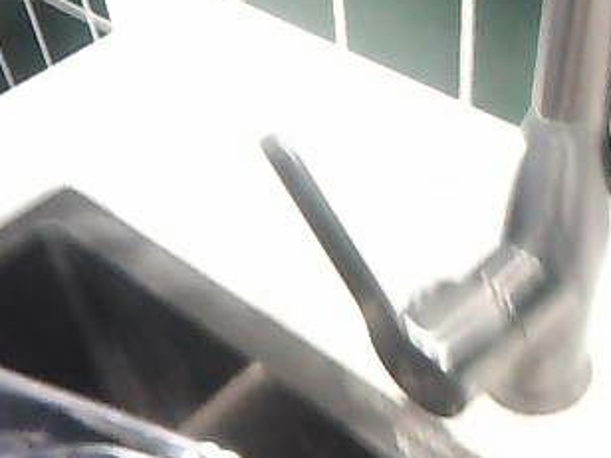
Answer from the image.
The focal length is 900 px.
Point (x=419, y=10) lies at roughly forty centimetres from the camera.
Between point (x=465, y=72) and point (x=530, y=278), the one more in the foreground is point (x=530, y=278).
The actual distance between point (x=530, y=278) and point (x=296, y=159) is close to nine centimetres.
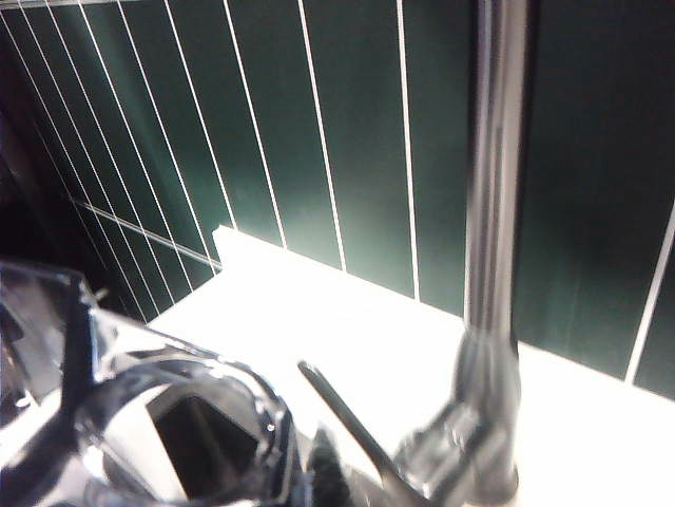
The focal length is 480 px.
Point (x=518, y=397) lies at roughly twenty-seven centimetres from the camera.
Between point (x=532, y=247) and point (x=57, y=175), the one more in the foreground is point (x=532, y=247).
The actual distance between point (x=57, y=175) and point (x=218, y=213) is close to forty-five centimetres.
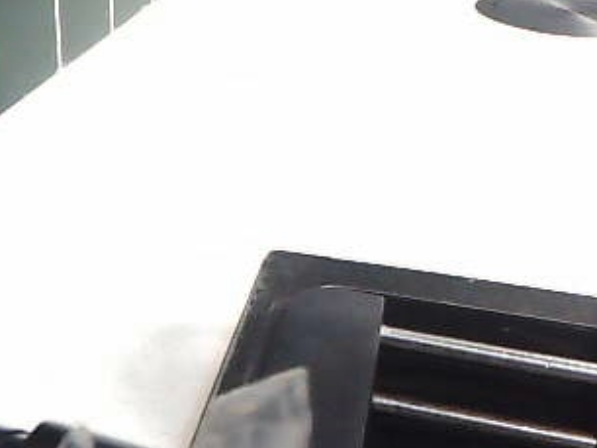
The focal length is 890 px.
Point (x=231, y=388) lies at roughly thirty-one centimetres from the camera.
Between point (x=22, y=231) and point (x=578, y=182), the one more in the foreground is point (x=22, y=231).
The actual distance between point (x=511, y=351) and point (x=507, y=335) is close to one centimetre.
